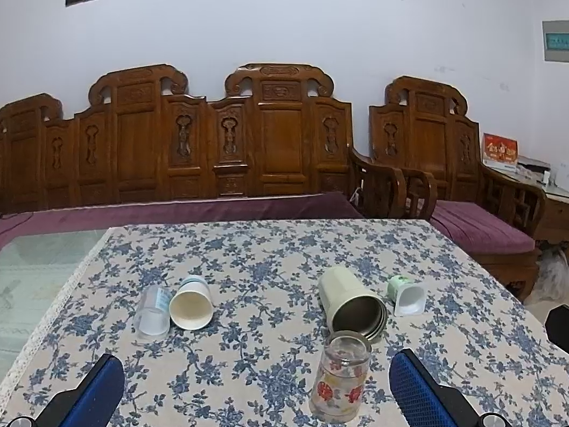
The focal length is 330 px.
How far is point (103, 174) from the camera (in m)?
1.501
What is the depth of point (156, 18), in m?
1.263
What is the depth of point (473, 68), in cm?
136.8
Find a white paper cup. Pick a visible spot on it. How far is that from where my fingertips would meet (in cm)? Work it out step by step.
Where the fingertips would meet: pixel (257, 347), depth ~ 13.1 cm
White paper cup: pixel (191, 307), depth ~ 51.5 cm
Forward = object depth - fingertip depth = 51.5 - 13.1 = 38.4 cm
Right of the fingertips ~ -10.5 cm
Down from the fingertips ~ 3.8 cm
Total distance = sqrt(forward**2 + right**2 + down**2) = sqrt(38.4**2 + (-10.5)**2 + 3.8**2) = 40.0 cm
